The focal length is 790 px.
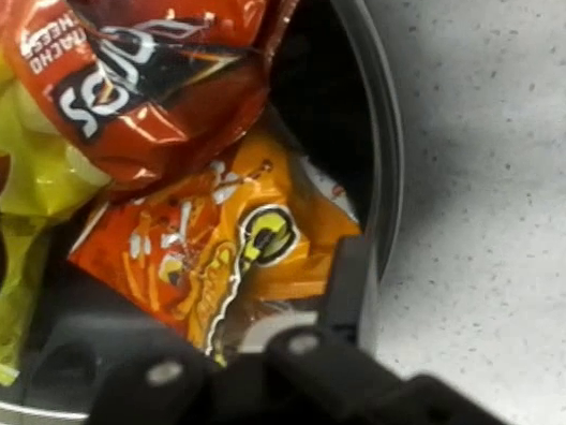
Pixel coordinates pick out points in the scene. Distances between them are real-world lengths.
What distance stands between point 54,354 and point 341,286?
0.272 meters

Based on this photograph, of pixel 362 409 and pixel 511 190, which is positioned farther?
pixel 511 190

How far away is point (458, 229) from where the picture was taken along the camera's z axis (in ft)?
1.125

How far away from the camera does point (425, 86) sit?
1.029 ft

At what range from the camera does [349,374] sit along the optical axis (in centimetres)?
10.9

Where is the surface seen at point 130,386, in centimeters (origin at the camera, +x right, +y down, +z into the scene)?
(-2.0, 2.3, 11.2)

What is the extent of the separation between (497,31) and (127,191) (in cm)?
15.3

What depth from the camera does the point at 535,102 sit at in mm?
306

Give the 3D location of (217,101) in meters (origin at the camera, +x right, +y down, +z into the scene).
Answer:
(-0.021, -0.038, 0.273)

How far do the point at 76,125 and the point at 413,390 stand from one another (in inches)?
8.12

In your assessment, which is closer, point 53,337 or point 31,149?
point 31,149

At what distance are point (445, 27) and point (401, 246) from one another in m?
0.104

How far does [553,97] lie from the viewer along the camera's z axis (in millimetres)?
303

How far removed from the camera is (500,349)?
370 millimetres

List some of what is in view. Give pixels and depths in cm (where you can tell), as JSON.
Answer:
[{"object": "counter", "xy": [562, 150], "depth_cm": 31.4}, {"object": "clear lid", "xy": [378, 108]}, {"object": "red bag", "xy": [197, 108], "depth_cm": 27.5}, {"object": "orange bag", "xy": [176, 247], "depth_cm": 30.0}]

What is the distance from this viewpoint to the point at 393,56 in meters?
0.310

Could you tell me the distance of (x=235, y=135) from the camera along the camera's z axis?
0.935 feet
